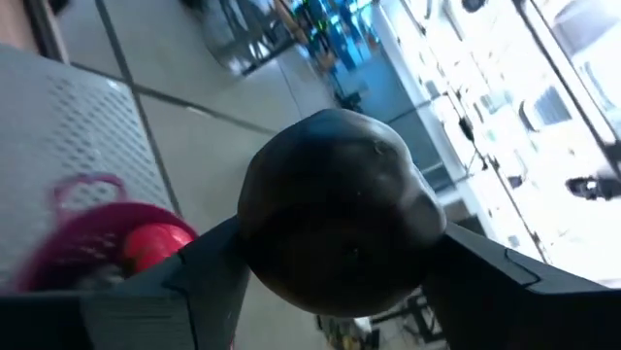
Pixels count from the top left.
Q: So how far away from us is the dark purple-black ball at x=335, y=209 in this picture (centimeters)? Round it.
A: 8 centimeters.
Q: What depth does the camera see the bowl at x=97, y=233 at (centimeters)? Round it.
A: 20 centimeters.
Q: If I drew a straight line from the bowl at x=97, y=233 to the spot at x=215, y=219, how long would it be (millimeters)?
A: 1935 millimeters.
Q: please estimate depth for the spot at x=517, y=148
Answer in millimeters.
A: 4016 millimeters.
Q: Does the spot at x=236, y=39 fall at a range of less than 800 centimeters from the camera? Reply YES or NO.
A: YES.
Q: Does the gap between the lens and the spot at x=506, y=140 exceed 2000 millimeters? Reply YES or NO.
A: YES.
